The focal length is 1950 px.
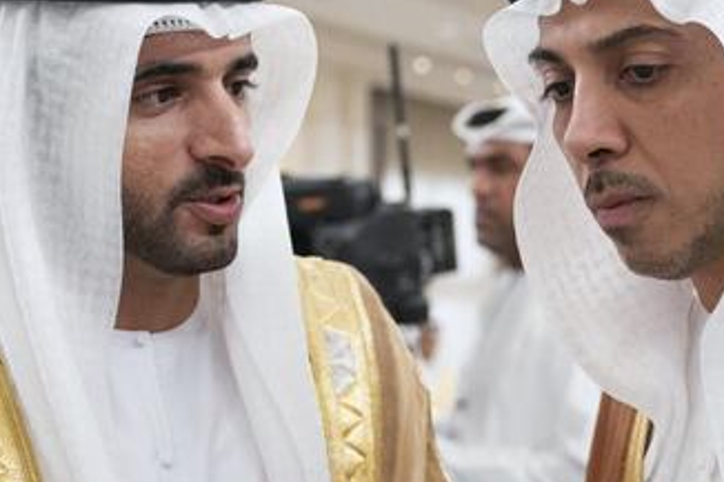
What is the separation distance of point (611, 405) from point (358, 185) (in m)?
2.43

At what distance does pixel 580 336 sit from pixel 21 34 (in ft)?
2.13

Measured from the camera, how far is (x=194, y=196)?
6.67 feet

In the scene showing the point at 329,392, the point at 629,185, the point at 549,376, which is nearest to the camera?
the point at 629,185

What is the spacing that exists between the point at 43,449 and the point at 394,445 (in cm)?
39

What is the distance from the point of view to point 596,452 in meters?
2.00

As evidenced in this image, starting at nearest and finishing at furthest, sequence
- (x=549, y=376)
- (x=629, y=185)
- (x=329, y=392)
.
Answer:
(x=629, y=185), (x=329, y=392), (x=549, y=376)

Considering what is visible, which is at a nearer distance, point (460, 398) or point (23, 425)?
point (23, 425)

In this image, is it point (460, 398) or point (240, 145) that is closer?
point (240, 145)

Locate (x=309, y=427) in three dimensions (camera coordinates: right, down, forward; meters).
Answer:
(-0.05, 0.20, 2.04)

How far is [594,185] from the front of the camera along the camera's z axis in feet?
5.84

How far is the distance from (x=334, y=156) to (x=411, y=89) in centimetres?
76

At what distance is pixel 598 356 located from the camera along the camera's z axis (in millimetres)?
1922

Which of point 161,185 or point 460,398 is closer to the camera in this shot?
point 161,185

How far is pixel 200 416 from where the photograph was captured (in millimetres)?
2075

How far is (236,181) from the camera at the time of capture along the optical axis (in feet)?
6.79

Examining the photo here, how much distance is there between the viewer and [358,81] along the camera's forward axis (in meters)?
12.7

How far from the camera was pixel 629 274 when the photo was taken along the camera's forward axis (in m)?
1.96

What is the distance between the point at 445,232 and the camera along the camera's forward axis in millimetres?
5088

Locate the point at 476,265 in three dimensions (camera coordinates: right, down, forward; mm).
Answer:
(901, 192, 15330)

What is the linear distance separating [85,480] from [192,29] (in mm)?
495

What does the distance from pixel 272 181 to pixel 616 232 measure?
1.78 feet

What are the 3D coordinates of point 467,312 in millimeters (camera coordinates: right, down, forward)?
(777, 523, 14338)
